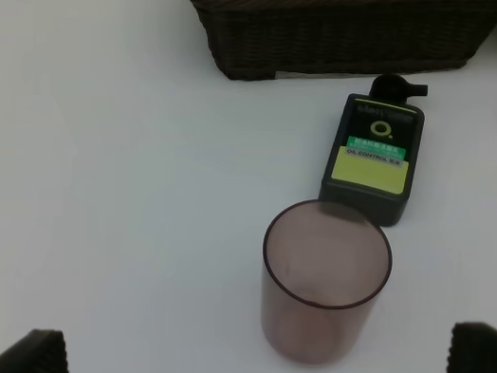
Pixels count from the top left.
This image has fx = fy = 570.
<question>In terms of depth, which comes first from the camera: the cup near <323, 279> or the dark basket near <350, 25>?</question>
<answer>the cup</answer>
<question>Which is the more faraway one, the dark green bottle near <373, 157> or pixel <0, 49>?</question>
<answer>pixel <0, 49></answer>
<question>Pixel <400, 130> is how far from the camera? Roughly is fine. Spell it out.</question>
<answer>four hundred fifty-three millimetres</answer>
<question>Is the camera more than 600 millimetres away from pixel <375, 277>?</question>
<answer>nope</answer>
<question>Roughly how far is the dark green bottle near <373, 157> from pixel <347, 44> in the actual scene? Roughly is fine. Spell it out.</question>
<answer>one hundred twenty-six millimetres</answer>
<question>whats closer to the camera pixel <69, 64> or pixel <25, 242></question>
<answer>pixel <25, 242></answer>
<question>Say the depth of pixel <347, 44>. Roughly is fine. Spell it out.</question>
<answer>five hundred nine millimetres</answer>
